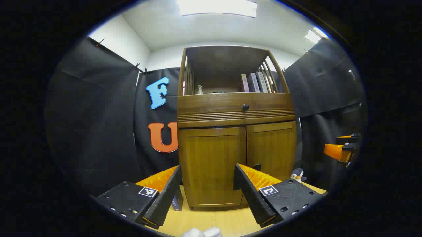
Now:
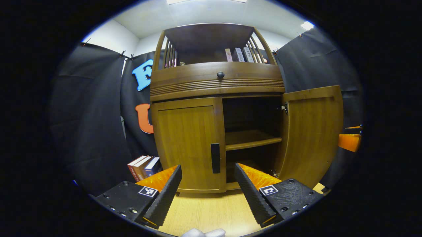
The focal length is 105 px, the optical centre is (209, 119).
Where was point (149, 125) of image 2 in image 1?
[162, 144]
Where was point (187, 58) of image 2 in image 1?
[203, 81]
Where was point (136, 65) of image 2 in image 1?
[150, 81]
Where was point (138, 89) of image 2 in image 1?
[152, 106]
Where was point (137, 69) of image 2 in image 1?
[152, 86]
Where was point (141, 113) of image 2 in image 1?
[154, 132]
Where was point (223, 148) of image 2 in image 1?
hidden
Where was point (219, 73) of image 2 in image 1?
[244, 105]
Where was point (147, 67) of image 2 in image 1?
[162, 86]
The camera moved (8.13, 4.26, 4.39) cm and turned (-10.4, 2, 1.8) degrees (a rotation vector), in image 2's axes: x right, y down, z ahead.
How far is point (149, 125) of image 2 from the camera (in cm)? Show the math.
Same point in image 1: (162, 144)
Lens distortion: too large to triangulate
Estimated depth ≈ 76.9 cm
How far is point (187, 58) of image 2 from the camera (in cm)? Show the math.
Same point in image 1: (203, 81)
Lens distortion: too large to triangulate
Estimated depth ≈ 63.9 cm
